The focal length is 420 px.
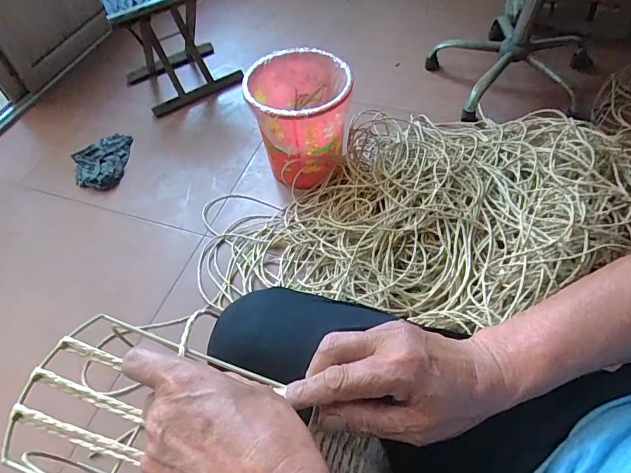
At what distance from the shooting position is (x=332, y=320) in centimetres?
38.8

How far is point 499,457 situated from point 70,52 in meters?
1.605

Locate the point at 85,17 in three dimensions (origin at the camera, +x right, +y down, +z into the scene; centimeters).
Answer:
(-75.1, -71.5, 138.9)

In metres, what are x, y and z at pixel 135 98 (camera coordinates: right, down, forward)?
(-0.529, -0.407, 1.252)

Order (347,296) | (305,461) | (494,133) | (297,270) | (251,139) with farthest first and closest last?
(251,139)
(494,133)
(297,270)
(347,296)
(305,461)

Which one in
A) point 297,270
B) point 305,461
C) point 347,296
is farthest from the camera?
point 297,270

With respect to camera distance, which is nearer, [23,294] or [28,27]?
[23,294]

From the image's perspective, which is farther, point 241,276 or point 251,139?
point 251,139

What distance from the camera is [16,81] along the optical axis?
1.287m

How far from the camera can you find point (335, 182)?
1037 millimetres

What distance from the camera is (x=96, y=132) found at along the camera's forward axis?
47.80 inches

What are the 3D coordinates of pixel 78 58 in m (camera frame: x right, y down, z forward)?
(-0.783, -0.586, 1.401)

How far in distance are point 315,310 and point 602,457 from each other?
24.1cm

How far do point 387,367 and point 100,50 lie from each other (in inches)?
61.77

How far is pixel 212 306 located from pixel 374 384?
676mm

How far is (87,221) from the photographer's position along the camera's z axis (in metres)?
1.074

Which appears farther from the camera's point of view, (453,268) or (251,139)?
(251,139)

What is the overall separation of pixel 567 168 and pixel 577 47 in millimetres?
691

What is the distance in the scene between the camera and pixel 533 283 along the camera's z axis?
749 mm

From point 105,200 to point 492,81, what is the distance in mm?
1105

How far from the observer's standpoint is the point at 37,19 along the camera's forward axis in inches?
50.48

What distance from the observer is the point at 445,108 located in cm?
135.4

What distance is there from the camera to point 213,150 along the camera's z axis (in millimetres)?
1184
